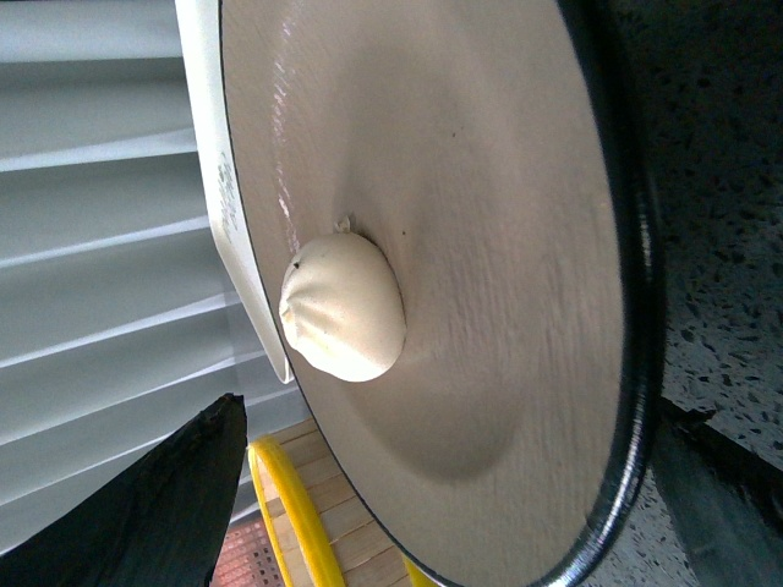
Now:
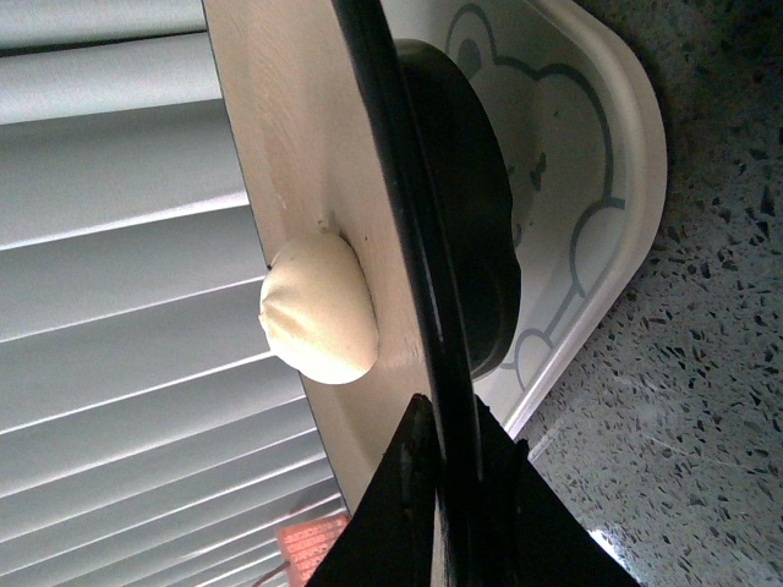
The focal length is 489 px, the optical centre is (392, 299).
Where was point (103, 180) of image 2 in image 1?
[5, 124]
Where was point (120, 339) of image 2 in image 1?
[19, 301]
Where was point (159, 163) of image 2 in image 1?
[56, 113]
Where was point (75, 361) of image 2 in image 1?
out of view
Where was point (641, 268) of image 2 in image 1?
out of view
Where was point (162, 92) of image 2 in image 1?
[57, 45]
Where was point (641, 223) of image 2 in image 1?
out of view
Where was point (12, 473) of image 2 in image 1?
out of view
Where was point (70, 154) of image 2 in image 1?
out of view
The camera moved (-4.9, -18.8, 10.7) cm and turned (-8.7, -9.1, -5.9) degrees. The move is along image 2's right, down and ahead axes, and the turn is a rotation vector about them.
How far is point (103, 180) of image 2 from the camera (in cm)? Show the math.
Same point in image 1: (5, 124)
Lens distortion: small
With the camera's turn undone = (5, 124) rotated by (8.7, 9.1, 5.9) degrees = (119, 24)
Shift in y = 24 - 180 = -156 px
Pixels from centre = 24 - 299 = -275 px
Depth = (focal length × move down - pixels from centre × move ahead) / shift = (489 × (-18.8) - (-275) × 10.7) / (-156) = (-9193.2 - (-2942.5)) / (-156) = -6250.7 / (-156) = 40.1 cm
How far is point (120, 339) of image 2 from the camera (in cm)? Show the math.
Same point in image 1: (19, 301)
Lens distortion: small
With the camera's turn undone = (19, 301) rotated by (8.7, 9.1, 5.9) degrees = (130, 198)
Shift in y = 198 - 339 = -141 px
Pixels from centre = 198 - 299 = -101 px
Depth = (focal length × move down - pixels from centre × move ahead) / shift = (489 × (-18.8) - (-101) × 10.7) / (-141) = (-9193.2 - (-1080.7)) / (-141) = -8112.5 / (-141) = 57.5 cm
